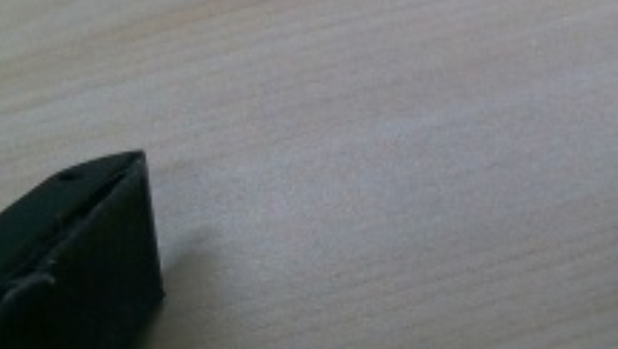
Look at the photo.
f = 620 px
depth order the spot at (610,341) vs the spot at (379,112) - farther	the spot at (379,112)
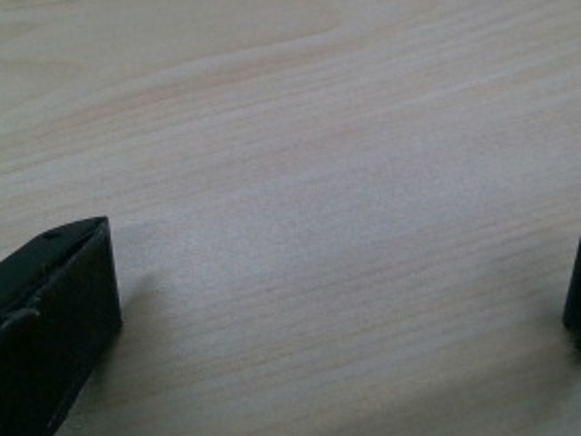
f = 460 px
depth order the spot at (292,120) vs the spot at (252,392) - farther	the spot at (292,120)
